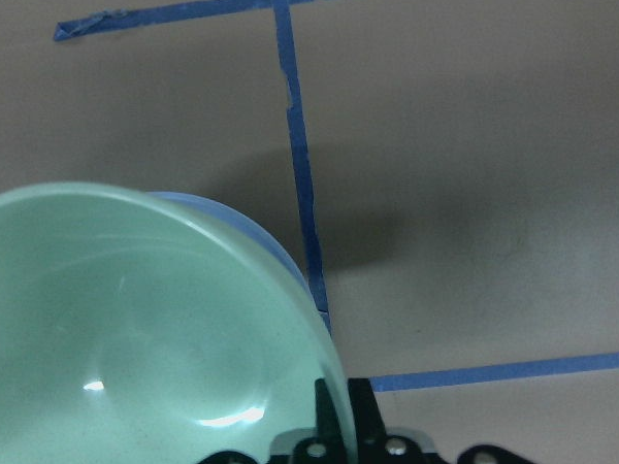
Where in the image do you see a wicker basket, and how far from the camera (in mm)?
I don't see a wicker basket.
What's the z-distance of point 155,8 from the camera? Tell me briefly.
It's roughly 274 mm from the lens.
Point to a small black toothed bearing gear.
I don't see any small black toothed bearing gear in this image.
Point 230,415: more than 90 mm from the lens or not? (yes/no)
yes
